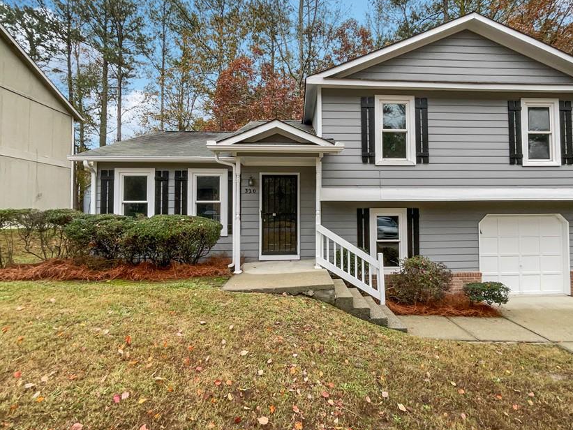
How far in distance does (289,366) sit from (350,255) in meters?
3.52

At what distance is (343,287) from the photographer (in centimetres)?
538

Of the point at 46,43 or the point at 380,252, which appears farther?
the point at 46,43

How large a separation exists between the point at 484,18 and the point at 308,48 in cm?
970

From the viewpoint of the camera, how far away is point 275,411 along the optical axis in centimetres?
260

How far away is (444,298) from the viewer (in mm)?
6374

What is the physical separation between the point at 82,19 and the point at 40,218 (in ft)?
53.5

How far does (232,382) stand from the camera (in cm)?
290

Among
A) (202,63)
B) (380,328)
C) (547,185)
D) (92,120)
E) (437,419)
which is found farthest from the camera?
(92,120)

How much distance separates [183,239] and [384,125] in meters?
5.22

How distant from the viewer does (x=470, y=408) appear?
2.75m

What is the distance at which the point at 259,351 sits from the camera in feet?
11.0

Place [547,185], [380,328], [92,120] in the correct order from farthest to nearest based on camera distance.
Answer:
[92,120], [547,185], [380,328]

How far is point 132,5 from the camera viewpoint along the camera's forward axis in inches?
658

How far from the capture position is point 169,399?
2.66 meters

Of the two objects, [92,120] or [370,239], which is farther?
[92,120]

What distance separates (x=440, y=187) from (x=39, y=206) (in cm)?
1580

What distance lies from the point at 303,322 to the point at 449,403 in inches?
73.5

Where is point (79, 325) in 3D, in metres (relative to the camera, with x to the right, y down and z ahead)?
(-2.42, 1.30, 3.75)

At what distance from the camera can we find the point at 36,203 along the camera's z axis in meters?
13.3

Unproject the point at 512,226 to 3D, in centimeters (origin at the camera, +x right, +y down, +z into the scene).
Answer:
(582, 29, 694)

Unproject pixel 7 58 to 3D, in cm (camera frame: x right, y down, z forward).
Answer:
(-1074, -610, 1201)

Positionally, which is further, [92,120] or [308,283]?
[92,120]
